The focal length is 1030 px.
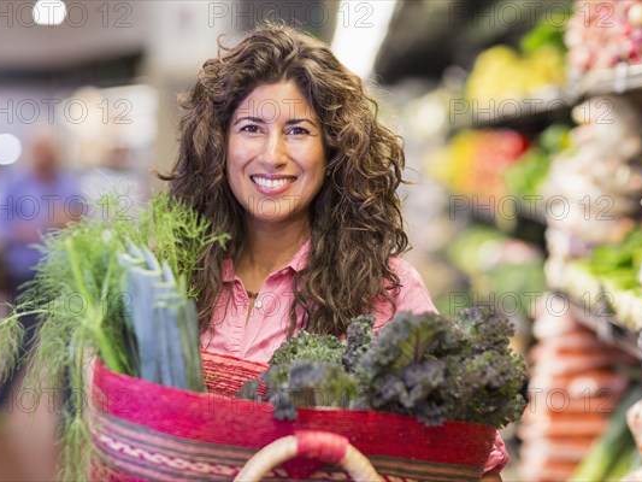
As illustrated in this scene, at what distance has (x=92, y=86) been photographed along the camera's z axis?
19.0 m

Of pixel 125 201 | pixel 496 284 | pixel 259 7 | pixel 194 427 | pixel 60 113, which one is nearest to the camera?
pixel 194 427

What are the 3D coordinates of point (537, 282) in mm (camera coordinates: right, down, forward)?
(1095, 210, 5190)

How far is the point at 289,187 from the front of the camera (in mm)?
2241

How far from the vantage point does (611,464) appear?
12.1 ft

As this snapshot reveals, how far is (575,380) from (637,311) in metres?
1.42

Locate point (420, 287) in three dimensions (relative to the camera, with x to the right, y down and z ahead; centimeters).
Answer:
(22, 10, 227)

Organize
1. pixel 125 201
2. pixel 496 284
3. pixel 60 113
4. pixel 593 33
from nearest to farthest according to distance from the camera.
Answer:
pixel 125 201
pixel 593 33
pixel 496 284
pixel 60 113

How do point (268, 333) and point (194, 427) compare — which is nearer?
point (194, 427)

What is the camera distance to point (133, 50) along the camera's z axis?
1720cm

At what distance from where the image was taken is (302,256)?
232cm

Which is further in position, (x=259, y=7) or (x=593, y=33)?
(x=259, y=7)

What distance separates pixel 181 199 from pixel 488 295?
12.2 ft

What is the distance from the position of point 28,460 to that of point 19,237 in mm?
1348

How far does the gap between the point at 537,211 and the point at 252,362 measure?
10.4 feet

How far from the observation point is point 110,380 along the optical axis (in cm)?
163

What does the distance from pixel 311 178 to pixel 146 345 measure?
0.75m

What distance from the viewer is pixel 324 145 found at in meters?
2.31

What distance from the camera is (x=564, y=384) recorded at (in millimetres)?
4272

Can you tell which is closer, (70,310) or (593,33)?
(70,310)

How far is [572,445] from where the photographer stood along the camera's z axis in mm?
4206

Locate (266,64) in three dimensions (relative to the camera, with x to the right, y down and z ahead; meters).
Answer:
(-0.12, -0.38, 2.24)

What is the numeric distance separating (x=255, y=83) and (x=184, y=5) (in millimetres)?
6966
